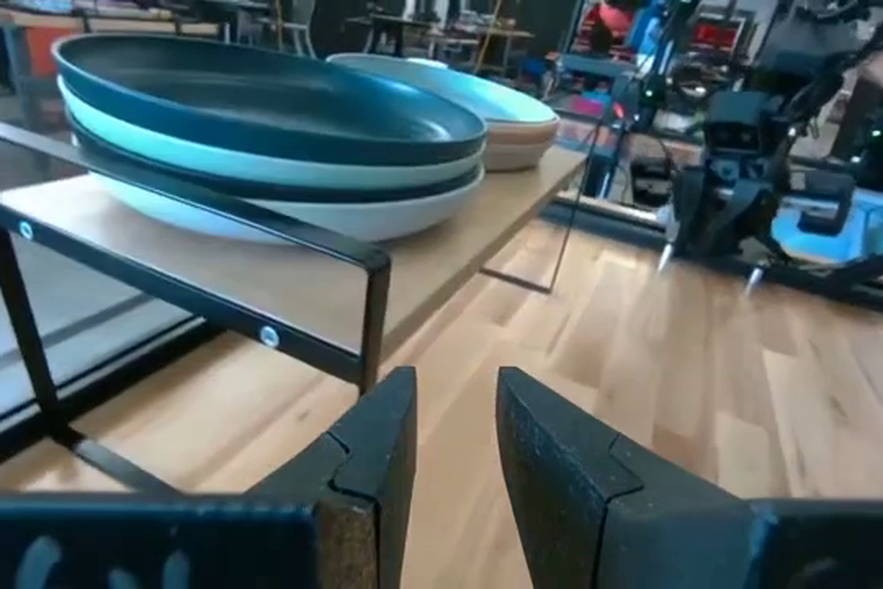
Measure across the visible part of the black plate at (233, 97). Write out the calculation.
Real size ≈ 16.4 cm
Edges: (59, 66), (482, 142)
Size in the image = √((482 - 59)² + (142 - 66)²) = 430 px
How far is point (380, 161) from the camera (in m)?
0.191
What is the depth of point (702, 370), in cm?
46.0
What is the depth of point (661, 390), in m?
0.423
